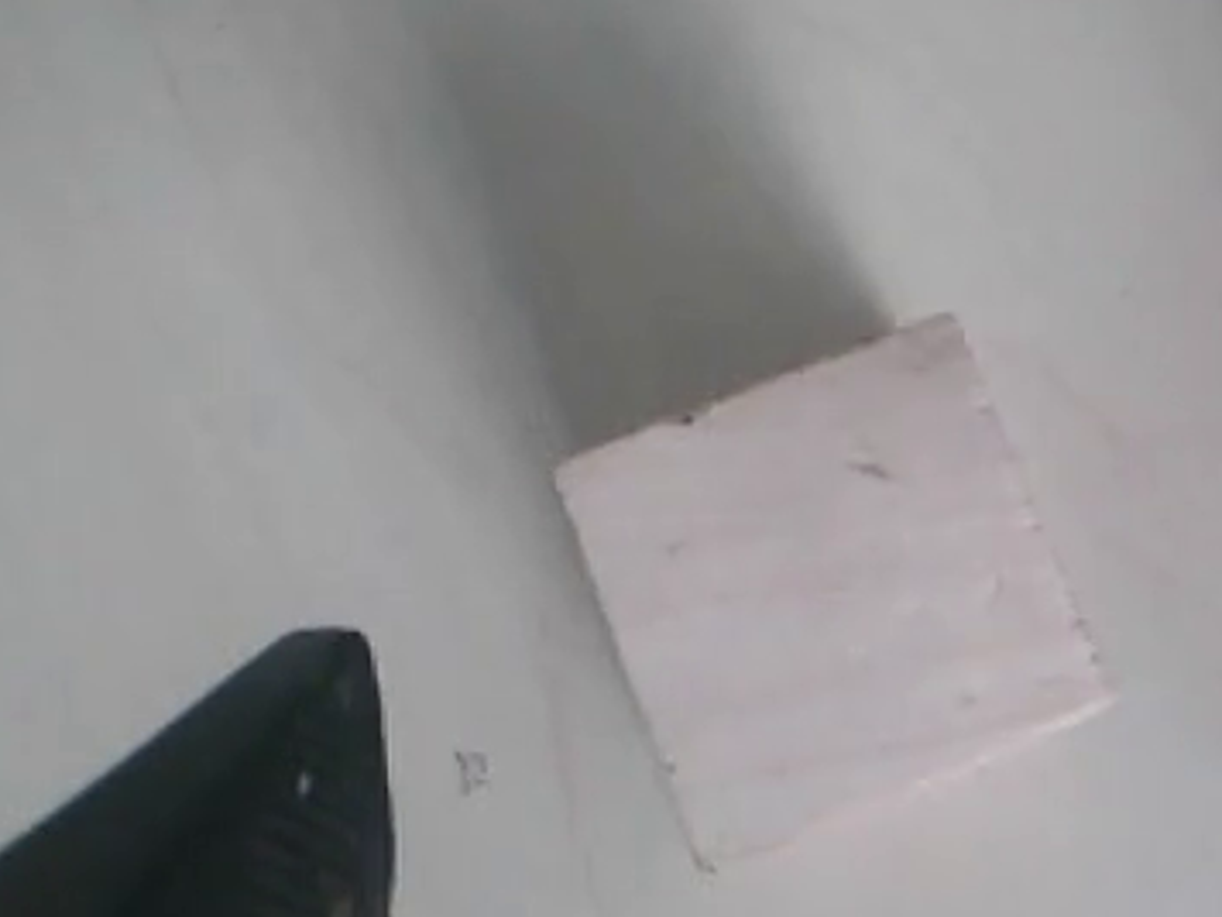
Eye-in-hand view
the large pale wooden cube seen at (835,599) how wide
3.9 cm
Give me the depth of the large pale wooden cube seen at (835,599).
15.5 cm
